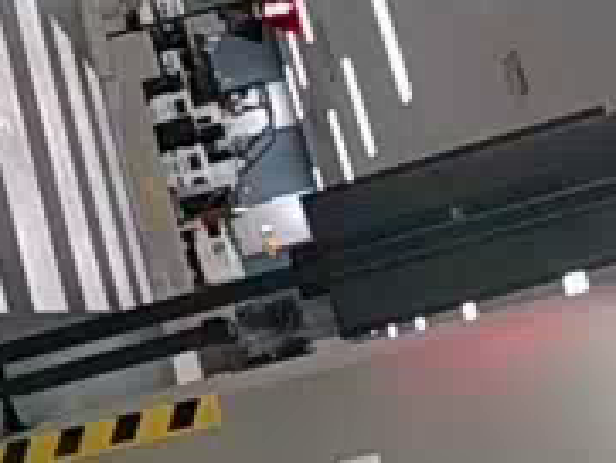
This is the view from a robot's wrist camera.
what is distance between the surface at x=5, y=396 and the surface at x=66, y=83
(in m) Digits only. 3.35
is the surface at x=457, y=451 further away than 1.7 m from cam
Write 1 for yes and 0 for no. 1
Between the surface at x=66, y=83 and the surface at x=5, y=396, which is nearer the lens? surface at x=5, y=396
What distance separates the surface at x=49, y=434 from the camera? (in m) Digits only. 2.28
Between the surface at x=294, y=396 and the surface at x=457, y=451, how far is it? (in m) Digits only. 0.51
If I drew a straight line from the surface at x=49, y=434 to the surface at x=478, y=240, how long would it be? (in m) Digits only. 1.49
What distance is the surface at x=294, y=396 from the camera at? (in m) Digits only. 2.29
From where this photo was taken, how far away is the surface at x=478, y=240? (in m) Digits only. 1.65
